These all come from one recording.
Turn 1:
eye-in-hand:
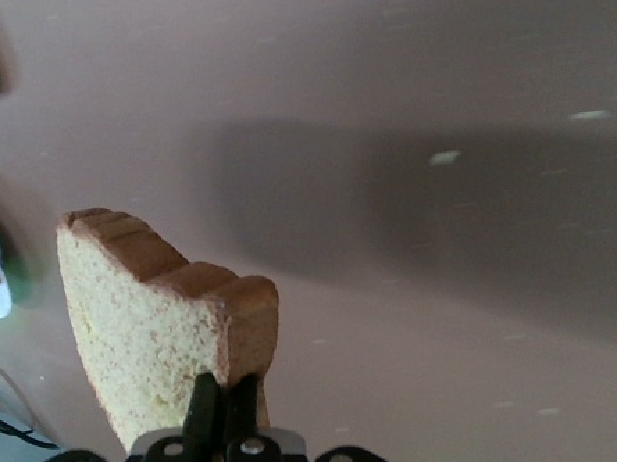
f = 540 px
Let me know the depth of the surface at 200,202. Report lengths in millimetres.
382
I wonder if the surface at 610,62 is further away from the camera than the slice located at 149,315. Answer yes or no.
yes
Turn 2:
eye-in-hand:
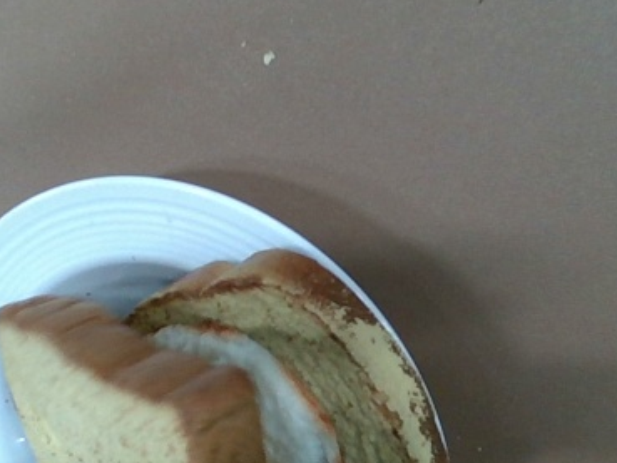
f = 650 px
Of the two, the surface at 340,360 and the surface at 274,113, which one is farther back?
surface at 274,113
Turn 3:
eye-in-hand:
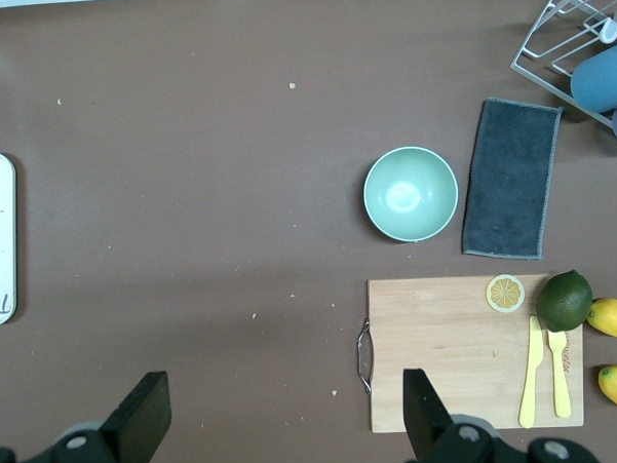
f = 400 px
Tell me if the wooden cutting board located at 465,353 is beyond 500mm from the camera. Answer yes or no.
yes
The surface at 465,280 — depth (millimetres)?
594
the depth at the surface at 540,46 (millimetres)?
590
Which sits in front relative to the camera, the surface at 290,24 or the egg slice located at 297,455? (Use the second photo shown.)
egg slice located at 297,455
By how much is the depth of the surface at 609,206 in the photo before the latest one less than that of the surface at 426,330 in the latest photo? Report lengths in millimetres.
396
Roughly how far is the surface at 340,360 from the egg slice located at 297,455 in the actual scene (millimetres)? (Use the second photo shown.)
31
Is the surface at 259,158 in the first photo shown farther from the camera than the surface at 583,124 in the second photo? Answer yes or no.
yes
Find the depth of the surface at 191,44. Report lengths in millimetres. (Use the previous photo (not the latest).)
227
